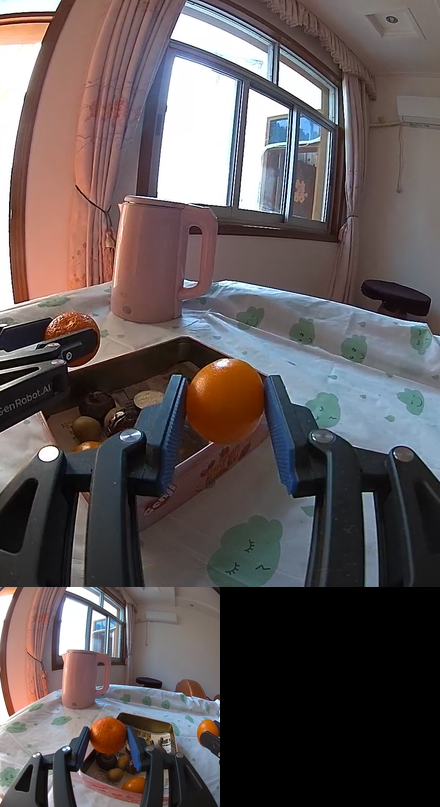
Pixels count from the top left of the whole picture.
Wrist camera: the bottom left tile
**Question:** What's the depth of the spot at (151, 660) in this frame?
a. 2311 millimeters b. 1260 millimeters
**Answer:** a

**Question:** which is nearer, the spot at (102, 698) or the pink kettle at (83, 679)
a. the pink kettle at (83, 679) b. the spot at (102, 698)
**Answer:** a

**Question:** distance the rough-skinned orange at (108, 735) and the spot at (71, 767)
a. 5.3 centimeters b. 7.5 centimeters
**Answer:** a

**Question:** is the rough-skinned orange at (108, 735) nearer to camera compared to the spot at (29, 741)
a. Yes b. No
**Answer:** a

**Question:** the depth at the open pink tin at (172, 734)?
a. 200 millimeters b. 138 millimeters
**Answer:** a

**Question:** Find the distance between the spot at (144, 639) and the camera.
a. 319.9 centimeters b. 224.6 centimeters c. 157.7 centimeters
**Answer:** b

